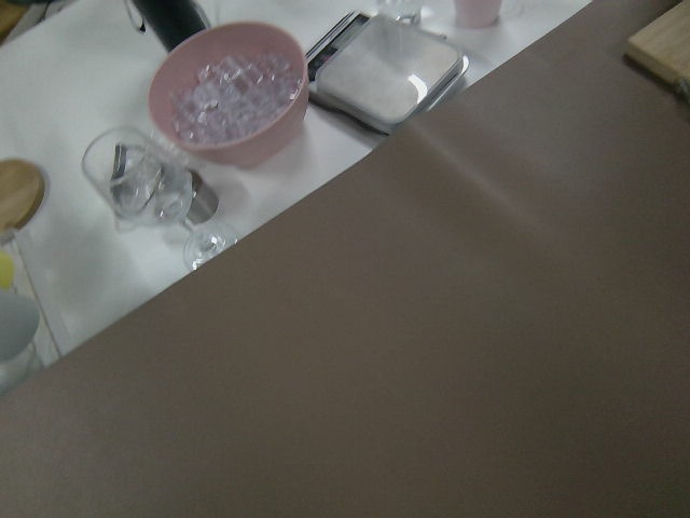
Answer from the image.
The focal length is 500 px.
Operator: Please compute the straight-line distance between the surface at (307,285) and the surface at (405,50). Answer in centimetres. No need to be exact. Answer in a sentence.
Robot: The segment joining the surface at (307,285) and the surface at (405,50) has a length of 35 centimeters.
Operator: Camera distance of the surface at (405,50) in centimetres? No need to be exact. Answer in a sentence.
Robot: The surface at (405,50) has a depth from the camera of 62 centimeters.
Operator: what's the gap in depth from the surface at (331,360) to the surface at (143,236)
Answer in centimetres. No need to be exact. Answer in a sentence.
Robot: Measured from the camera, the surface at (143,236) sits behind the surface at (331,360) by 21 centimeters.
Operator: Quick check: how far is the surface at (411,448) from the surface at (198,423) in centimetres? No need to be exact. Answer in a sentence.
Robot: The estimated distance from the surface at (198,423) to the surface at (411,448) is 17 centimeters.
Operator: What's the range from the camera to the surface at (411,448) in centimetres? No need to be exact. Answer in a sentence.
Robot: Seen from the camera, the surface at (411,448) lies at a depth of 38 centimeters.
